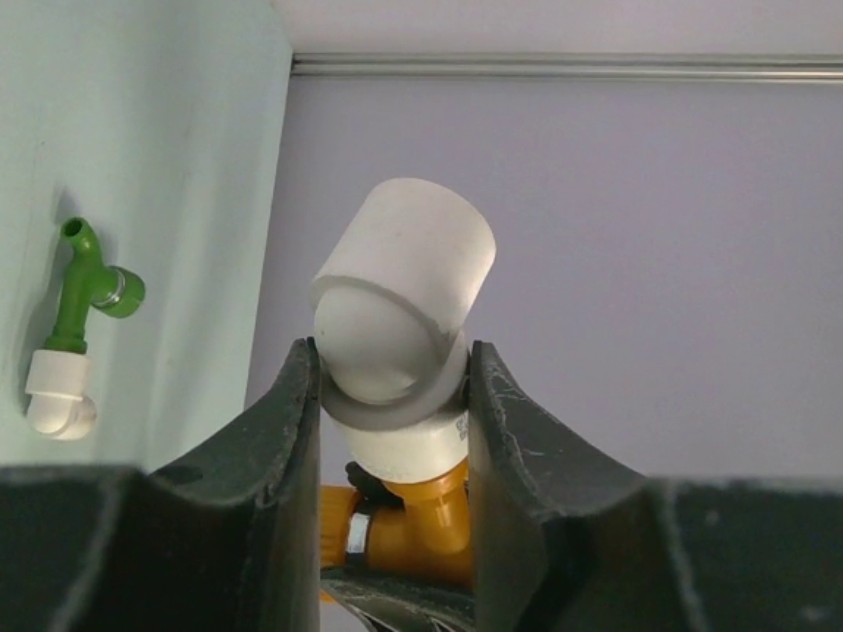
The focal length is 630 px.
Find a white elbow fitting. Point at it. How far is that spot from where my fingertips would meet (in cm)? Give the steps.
Where the fingertips would meet: at (403, 356), depth ≈ 14.9 cm
White elbow fitting: at (60, 415), depth ≈ 42.1 cm
Forward = object depth − fingertip depth = 42.1 − 14.9 = 27.2 cm
Right of the fingertips ≈ -23.4 cm
Down from the fingertips ≈ 7.2 cm
Total distance = √(forward² + right² + down²) = √(27.2² + (-23.4)² + 7.2²) = 36.6 cm
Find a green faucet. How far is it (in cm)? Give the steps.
Position in the image: (105, 287)
Edge pixels: (63, 283), (145, 295)
Apparent size = √((145 − 63)² + (295 − 283)²) = 83 px
Real size ≈ 6.4 cm
Depth = focal length × real size / apparent size = 630 × 6.4 / 83 = 48.6 cm
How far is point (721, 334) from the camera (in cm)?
87.5
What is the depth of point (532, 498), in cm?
6.5
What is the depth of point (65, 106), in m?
0.457
